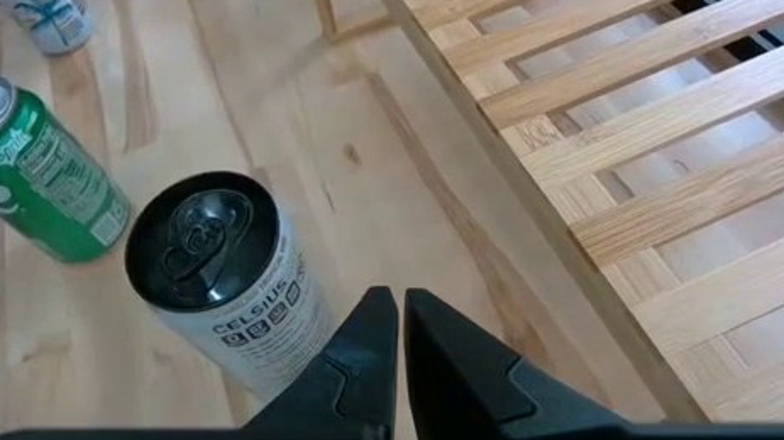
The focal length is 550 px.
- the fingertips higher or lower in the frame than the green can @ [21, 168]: lower
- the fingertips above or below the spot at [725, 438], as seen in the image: above
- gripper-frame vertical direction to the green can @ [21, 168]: down
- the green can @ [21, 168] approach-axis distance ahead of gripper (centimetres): 19
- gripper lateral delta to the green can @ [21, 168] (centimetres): left: 20
